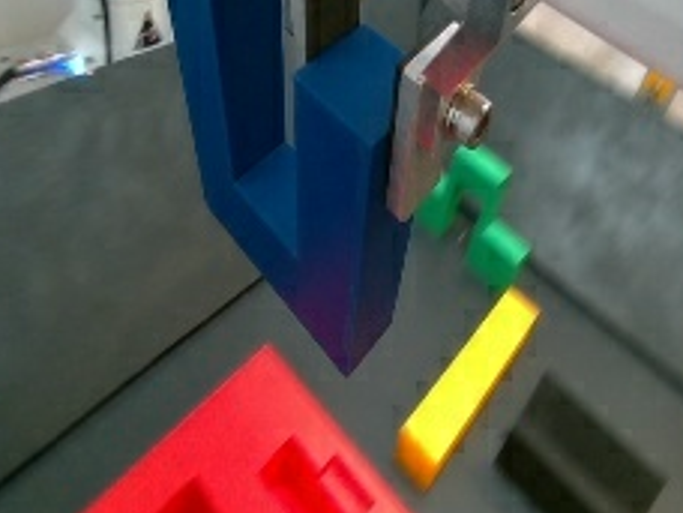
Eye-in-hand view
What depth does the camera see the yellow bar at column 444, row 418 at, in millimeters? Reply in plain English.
Measured from the camera, the yellow bar at column 444, row 418 is 418mm away.
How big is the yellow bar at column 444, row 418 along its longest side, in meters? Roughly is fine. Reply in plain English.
The span of the yellow bar at column 444, row 418 along its longest direction is 0.21m.
